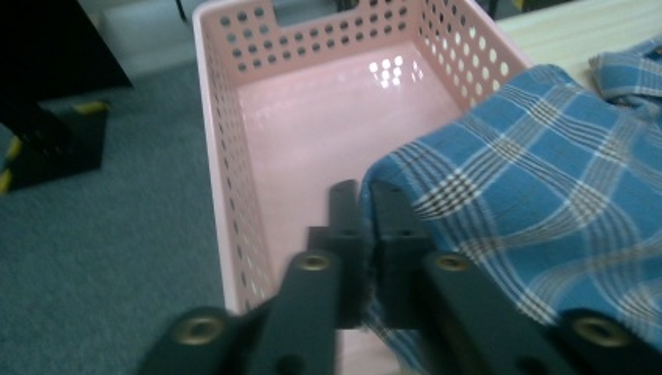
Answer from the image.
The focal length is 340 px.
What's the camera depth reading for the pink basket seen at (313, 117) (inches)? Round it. Around 12 in.
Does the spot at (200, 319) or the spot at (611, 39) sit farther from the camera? The spot at (611, 39) is farther.
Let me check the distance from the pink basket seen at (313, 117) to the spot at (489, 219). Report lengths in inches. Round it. They're about 9 in apart.
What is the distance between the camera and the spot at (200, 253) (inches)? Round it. I'd estimate 39 in.
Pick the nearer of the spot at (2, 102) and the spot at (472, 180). Should be the spot at (472, 180).
